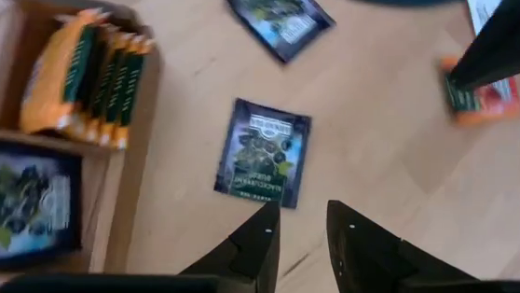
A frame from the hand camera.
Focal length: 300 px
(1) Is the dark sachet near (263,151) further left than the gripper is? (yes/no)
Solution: yes
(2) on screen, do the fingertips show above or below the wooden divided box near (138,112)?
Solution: below
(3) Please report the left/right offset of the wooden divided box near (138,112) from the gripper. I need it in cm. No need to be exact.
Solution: 8 left
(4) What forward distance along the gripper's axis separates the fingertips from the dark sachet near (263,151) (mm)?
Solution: 128
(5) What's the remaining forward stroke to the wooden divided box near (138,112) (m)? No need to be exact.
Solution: 0.08
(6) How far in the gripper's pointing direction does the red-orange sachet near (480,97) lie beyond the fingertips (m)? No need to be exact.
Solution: 0.18
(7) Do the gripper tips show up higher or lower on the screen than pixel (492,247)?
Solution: higher
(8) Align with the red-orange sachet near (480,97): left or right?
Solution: right
